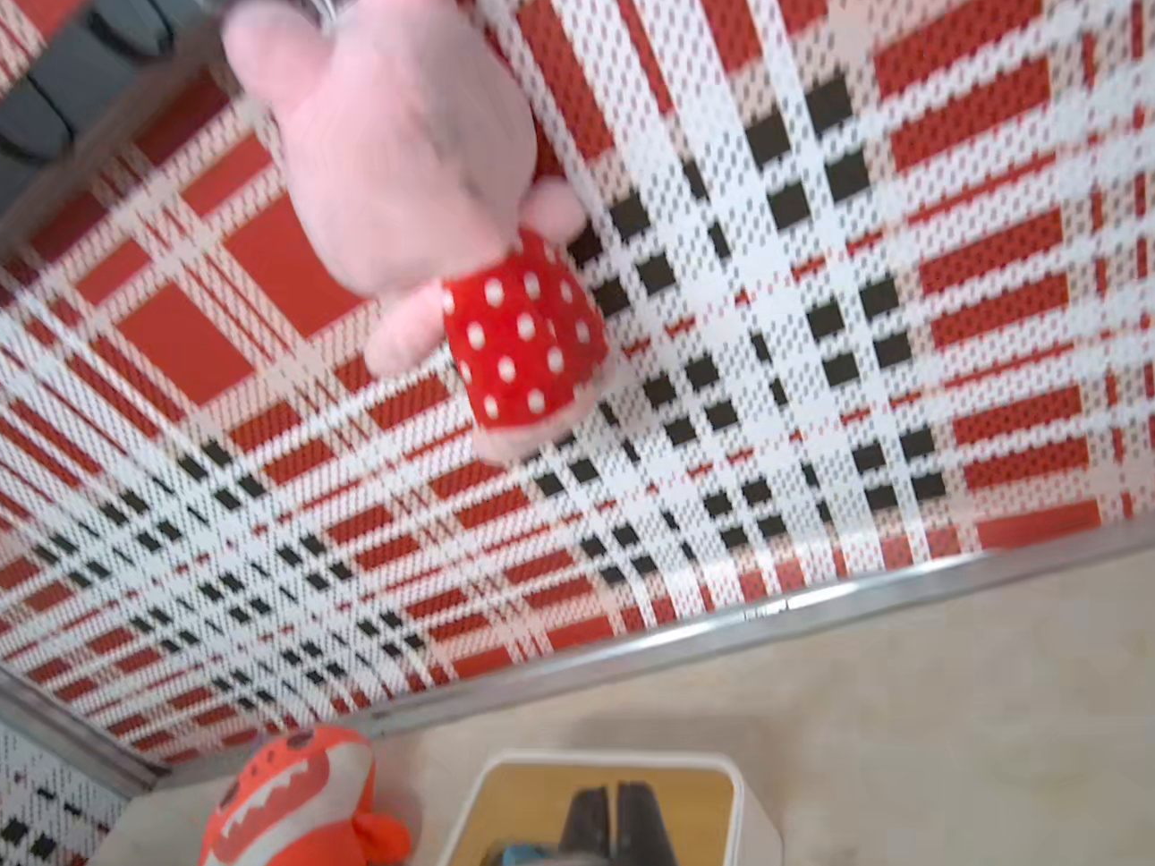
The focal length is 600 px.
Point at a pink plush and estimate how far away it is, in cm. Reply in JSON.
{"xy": [395, 98], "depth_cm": 23.2}
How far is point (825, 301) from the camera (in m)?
0.355
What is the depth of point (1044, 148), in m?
0.292
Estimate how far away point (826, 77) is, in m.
0.288
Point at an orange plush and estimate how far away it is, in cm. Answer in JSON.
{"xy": [293, 840], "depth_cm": 40.9}
